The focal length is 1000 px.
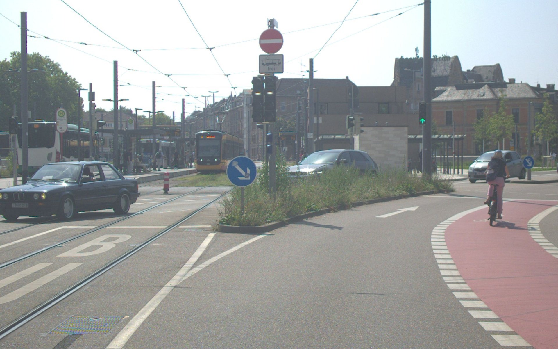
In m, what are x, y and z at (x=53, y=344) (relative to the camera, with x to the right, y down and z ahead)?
(-1.73, 1.33, 7.70)

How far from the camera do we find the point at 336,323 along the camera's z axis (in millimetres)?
8803

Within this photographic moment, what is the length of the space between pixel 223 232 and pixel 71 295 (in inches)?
316

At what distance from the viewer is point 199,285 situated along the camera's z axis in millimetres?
11294

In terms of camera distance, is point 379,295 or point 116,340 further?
point 379,295

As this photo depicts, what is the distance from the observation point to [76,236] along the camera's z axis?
17.9 meters

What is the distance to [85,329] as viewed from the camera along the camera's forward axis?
8497 mm

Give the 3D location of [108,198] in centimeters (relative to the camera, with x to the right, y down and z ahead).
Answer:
(-403, 66, 2382)

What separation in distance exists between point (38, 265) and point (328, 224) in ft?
28.5

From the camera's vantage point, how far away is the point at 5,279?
11.6 m

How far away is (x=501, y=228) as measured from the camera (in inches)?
823

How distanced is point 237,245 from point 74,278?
4.91 meters

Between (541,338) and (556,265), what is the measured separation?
20.2ft

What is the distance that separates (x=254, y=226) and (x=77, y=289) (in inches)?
319

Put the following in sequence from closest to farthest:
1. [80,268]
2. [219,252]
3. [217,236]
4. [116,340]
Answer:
1. [116,340]
2. [80,268]
3. [219,252]
4. [217,236]

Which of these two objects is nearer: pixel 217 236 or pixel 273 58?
pixel 217 236

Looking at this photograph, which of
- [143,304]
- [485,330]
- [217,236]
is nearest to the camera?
[485,330]

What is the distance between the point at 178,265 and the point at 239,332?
506cm

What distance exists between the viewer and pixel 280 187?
23.1 m

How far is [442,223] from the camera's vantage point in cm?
2169

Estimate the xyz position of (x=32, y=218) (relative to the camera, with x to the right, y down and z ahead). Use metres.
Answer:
(-5.50, 1.07, 22.45)

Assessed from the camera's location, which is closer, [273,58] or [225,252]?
[225,252]

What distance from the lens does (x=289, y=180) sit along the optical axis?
26.8 m
